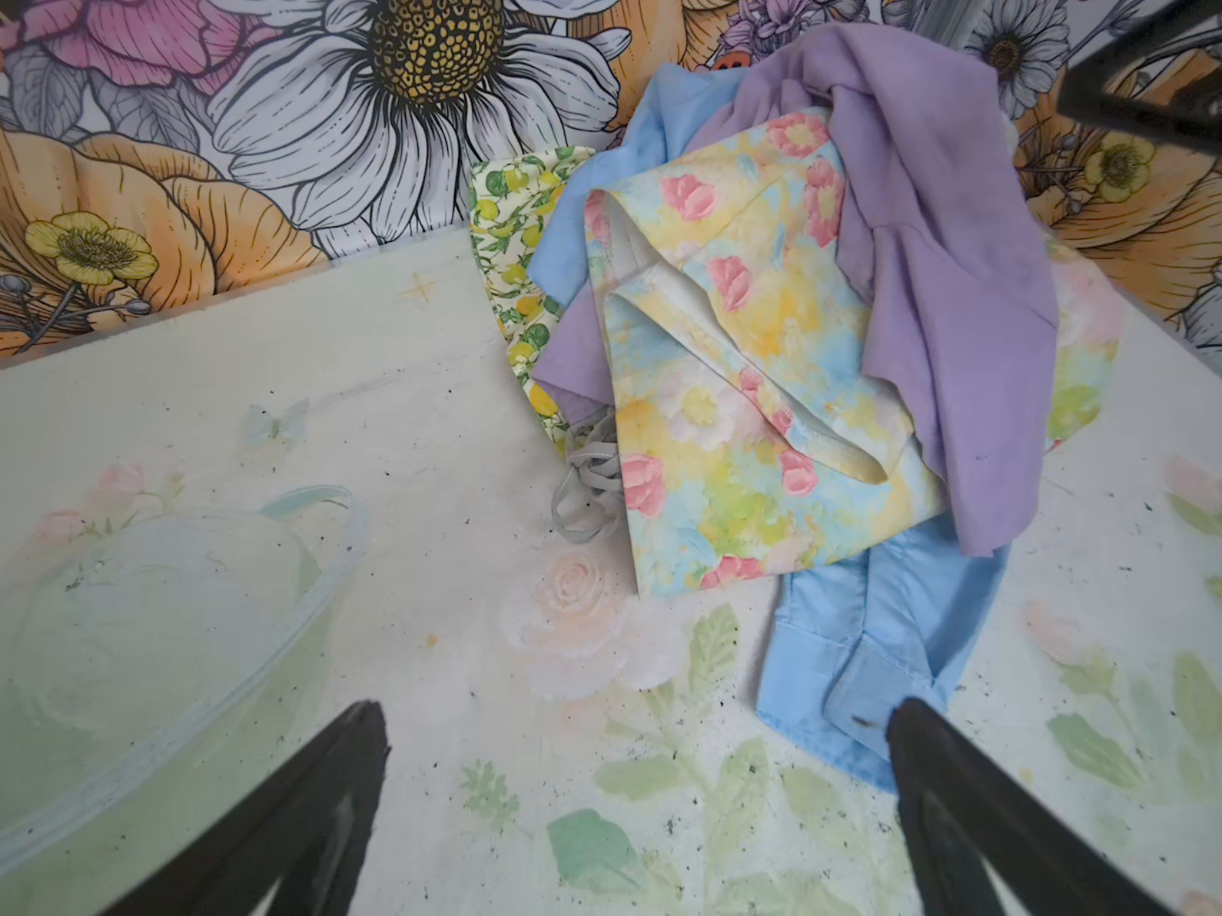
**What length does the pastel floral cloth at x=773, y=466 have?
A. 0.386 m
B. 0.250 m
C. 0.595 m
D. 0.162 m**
B

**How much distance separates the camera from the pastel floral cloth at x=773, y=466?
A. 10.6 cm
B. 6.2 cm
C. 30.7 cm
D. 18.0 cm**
C

